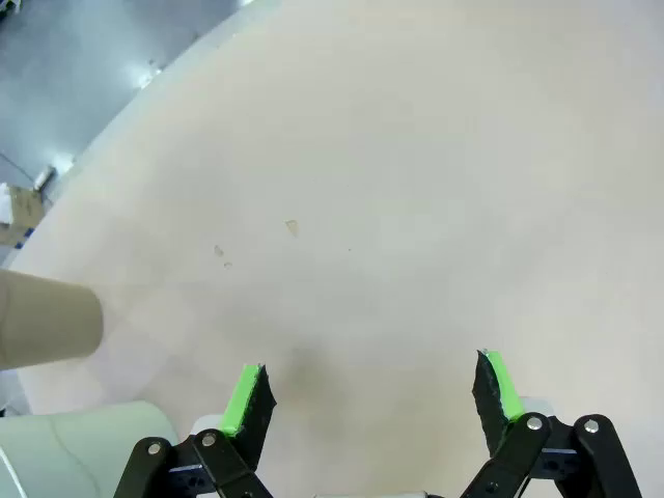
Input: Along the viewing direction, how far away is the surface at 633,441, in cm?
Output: About 19.5 cm from the camera.
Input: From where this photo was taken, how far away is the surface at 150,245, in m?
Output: Somewhere near 0.281 m.
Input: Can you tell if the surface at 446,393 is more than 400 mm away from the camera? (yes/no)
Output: No.
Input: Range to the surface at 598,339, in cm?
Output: Looks like 21.1 cm.
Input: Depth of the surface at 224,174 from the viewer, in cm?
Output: Depth: 27.4 cm.
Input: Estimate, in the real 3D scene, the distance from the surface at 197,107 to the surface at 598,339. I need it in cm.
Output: ~36.0 cm
